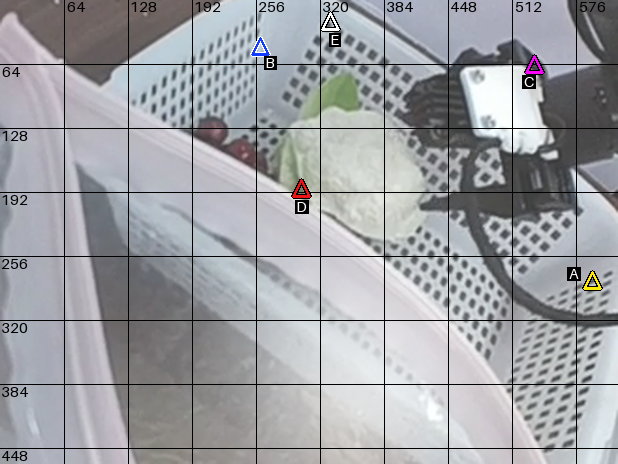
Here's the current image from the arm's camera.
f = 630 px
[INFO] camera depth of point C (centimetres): 38
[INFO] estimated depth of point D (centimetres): 41
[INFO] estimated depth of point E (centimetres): 47
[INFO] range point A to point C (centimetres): 17
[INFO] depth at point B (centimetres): 47
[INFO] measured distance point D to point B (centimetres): 13
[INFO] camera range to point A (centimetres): 44
